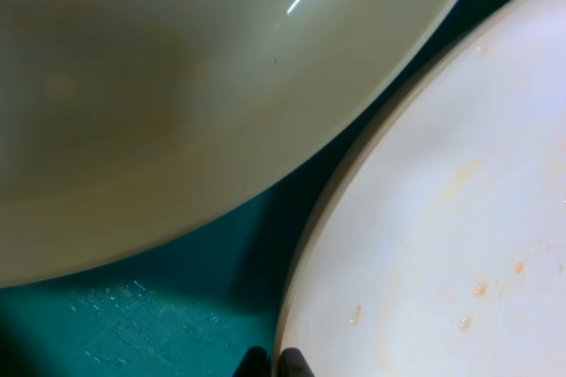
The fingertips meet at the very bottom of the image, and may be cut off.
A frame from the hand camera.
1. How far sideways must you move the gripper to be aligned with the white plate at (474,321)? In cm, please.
Something like 6.6 centimetres right.
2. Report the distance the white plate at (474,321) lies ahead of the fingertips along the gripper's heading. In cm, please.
That'd be 3.2 centimetres.
